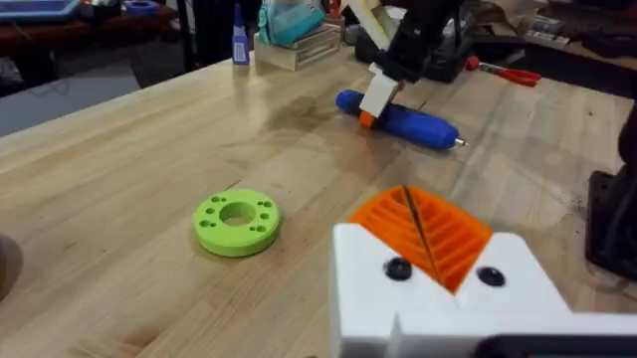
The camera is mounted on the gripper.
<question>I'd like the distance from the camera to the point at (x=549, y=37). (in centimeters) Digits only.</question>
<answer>112.4</answer>
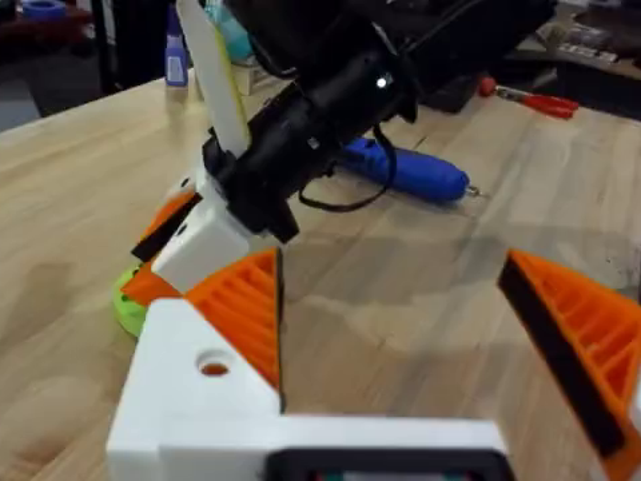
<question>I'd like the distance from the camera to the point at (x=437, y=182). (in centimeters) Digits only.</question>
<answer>54.1</answer>
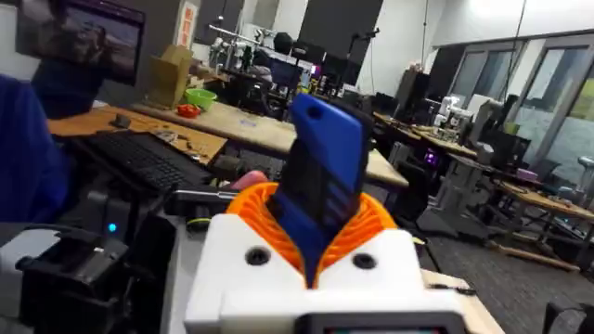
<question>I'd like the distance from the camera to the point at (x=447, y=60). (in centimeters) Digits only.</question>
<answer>648.3</answer>
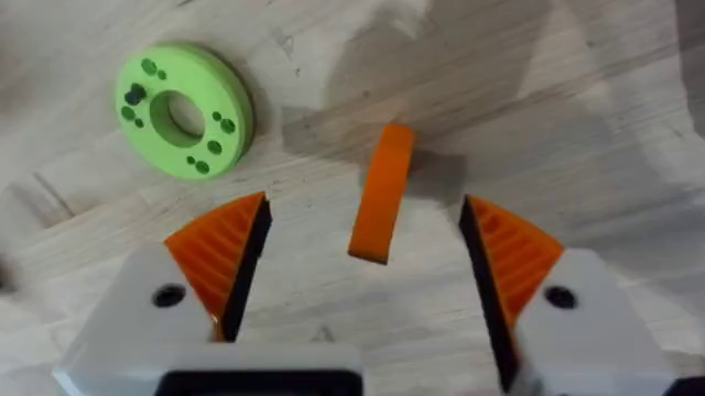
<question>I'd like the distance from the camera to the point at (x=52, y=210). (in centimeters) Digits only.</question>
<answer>34.4</answer>
